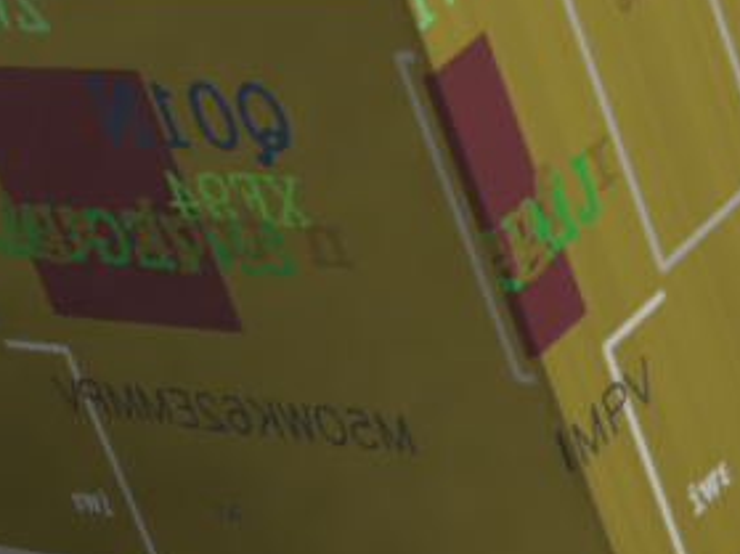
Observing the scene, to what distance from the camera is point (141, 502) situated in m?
0.36

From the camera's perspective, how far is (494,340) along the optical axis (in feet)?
1.02

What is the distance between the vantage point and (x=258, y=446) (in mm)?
341

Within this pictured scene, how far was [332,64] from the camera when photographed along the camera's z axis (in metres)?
0.31
